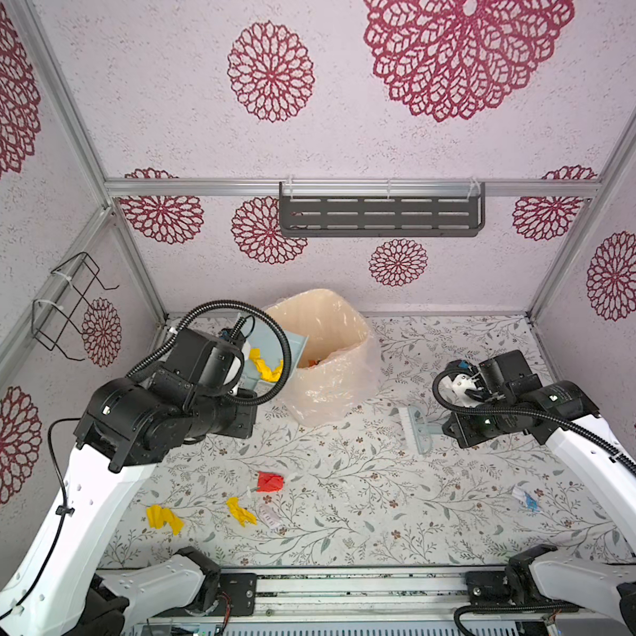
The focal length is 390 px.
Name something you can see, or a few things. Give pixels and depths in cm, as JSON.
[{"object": "blue white scrap", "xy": [522, 495], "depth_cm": 86.9}, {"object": "red paper scrap small", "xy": [265, 482], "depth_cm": 88.9}, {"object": "white pink scrap near yellow", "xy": [269, 514], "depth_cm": 84.8}]
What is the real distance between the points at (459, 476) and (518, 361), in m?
0.423
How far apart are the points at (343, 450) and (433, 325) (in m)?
0.507
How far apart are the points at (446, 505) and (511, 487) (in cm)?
16.0
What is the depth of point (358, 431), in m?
0.992
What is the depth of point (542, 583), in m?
0.633
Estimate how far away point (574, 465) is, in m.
0.493
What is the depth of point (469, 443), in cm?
66.1
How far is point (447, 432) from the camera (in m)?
0.760
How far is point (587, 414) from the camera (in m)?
0.503
